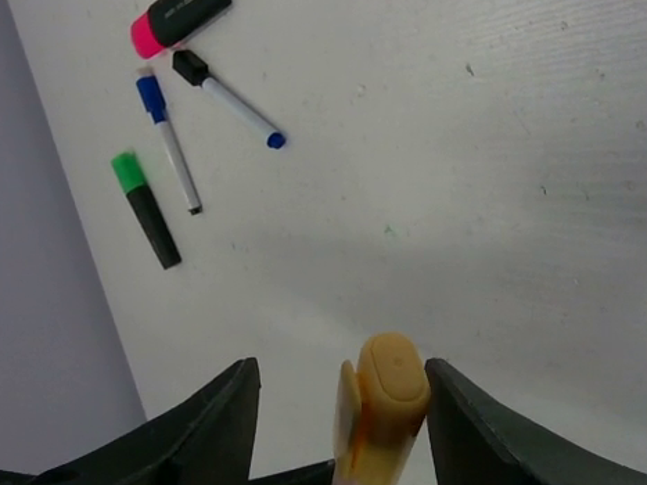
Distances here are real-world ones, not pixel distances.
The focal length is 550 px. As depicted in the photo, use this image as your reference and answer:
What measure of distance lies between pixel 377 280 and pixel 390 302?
1.3 cm

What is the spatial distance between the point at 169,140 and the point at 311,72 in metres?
0.171

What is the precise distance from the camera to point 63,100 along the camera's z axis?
1.905ft

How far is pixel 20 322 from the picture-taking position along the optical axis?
675mm

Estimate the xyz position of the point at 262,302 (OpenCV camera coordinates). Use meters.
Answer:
(-0.043, 0.043, 0.385)

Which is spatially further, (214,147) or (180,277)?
(180,277)

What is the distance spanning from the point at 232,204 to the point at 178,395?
309mm

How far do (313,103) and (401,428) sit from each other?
19.6cm

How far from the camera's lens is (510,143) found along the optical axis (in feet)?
0.662

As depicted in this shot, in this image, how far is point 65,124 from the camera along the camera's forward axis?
1.963 feet

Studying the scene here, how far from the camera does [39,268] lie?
0.683 m

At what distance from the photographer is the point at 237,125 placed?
13.37 inches

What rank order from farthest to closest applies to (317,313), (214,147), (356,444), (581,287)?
(214,147) > (317,313) > (581,287) > (356,444)

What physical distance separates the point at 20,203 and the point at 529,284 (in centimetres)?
63.4

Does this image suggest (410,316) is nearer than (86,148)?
Yes

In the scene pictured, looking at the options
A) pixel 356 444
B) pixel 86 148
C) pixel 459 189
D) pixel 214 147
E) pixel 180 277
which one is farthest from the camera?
pixel 86 148

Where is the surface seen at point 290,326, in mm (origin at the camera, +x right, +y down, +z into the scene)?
(-22, 57, 368)

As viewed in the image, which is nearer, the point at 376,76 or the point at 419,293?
the point at 376,76

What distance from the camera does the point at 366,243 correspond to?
28.2 cm

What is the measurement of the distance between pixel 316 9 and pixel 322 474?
20.2 centimetres

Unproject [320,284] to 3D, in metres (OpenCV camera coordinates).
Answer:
(-0.001, 0.025, 0.325)

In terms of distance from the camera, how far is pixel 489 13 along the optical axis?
0.193 m

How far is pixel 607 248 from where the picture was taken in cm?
18.6
